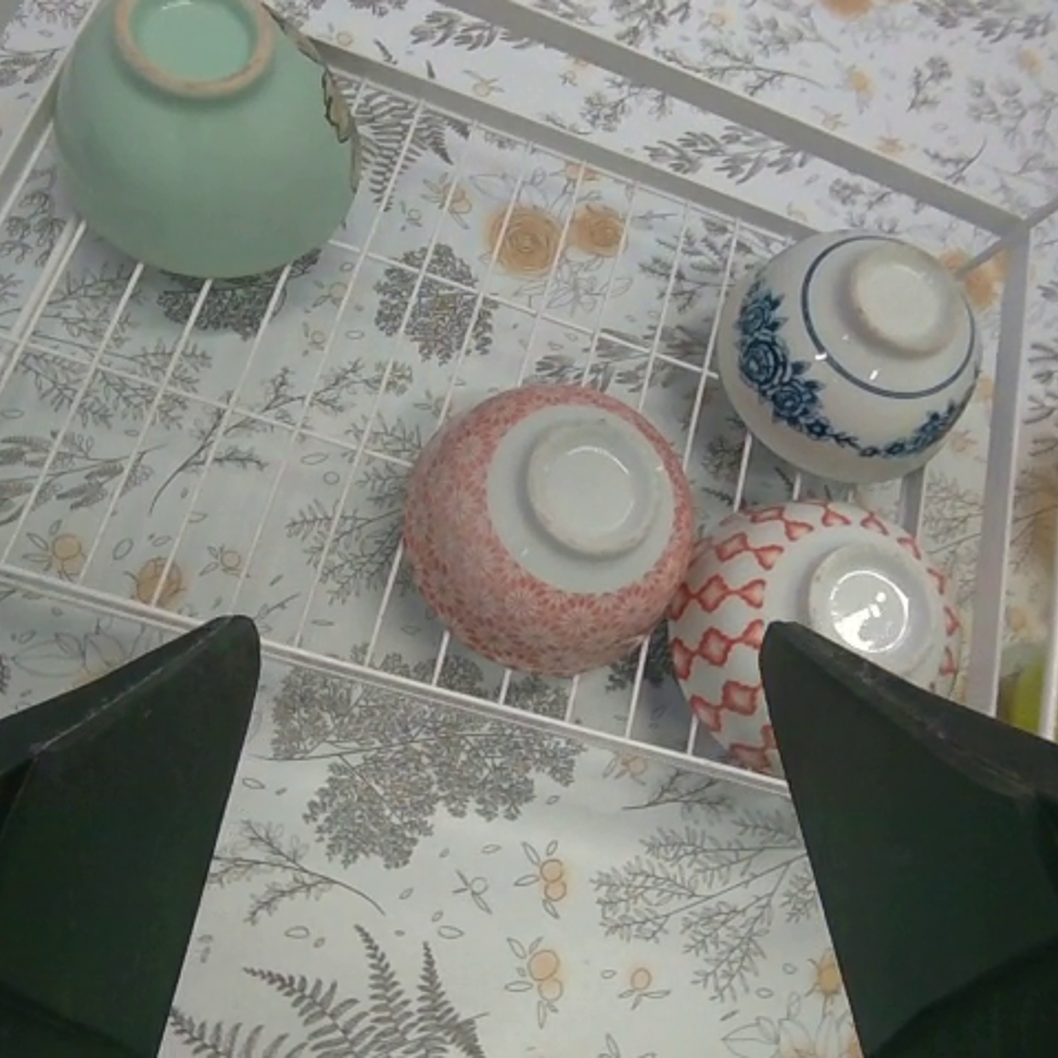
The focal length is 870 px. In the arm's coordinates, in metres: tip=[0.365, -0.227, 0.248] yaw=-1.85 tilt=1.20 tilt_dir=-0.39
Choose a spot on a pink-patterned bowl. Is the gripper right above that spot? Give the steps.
Pink-patterned bowl: pixel (549, 523)
Spot straight below the gripper: (366, 738)
Gap right in the picture ~ 0.045 m
Gap up in the picture ~ 0.063 m
Picture right, in the arm's axes = (cos(yaw), sin(yaw)) = (cos(-1.85), sin(-1.85)) = (-0.276, -0.961)
Picture up, in the arm's axes = (-sin(yaw), cos(yaw)) = (0.961, -0.276)
Move = gap right * picture right + gap up * picture up = 0.045 * (-0.276, -0.961) + 0.063 * (0.961, -0.276) = (0.048, -0.061) m
Target = tip + move = (0.365, -0.227) + (0.048, -0.061) = (0.413, -0.288) m
Length of the move = sqrt(0.048**2 + (-0.061)**2) = 0.078 m
Lined up (within 0.02 m)? 0.078 >= 0.02, so no
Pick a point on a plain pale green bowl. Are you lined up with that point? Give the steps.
Plain pale green bowl: pixel (203, 122)
Spot straight below the gripper: (366, 738)
Gap right in the picture ~ -0.079 m
Gap up in the picture ~ 0.199 m
Picture right, in the arm's axes = (cos(yaw), sin(yaw)) = (cos(-1.85), sin(-1.85)) = (-0.276, -0.961)
Picture up, in the arm's axes = (-sin(yaw), cos(yaw)) = (0.961, -0.276)
Move = gap right * picture right + gap up * picture up = -0.079 * (-0.276, -0.961) + 0.199 * (0.961, -0.276) = (0.213, 0.021) m
Target = tip + move = (0.365, -0.227) + (0.213, 0.021) = (0.578, -0.206) m
Length of the move = sqrt(0.213**2 + 0.021**2) = 0.214 m
Lined up (within 0.02 m)? 0.214 >= 0.02, so no
